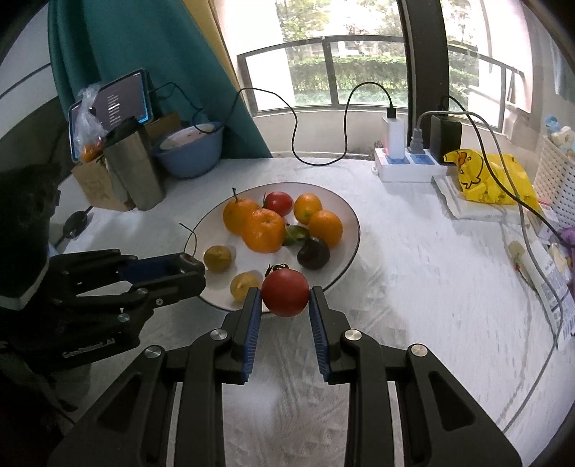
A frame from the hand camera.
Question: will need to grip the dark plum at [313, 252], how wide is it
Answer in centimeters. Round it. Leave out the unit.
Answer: 3

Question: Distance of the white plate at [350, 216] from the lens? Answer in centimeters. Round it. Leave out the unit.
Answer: 21

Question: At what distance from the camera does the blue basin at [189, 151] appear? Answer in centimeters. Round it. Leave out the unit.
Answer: 35

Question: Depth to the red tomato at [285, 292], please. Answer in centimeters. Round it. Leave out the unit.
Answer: 11

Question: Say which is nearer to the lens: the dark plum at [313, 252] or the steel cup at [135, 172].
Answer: dark plum

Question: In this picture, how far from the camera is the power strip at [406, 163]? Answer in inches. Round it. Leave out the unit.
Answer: 11

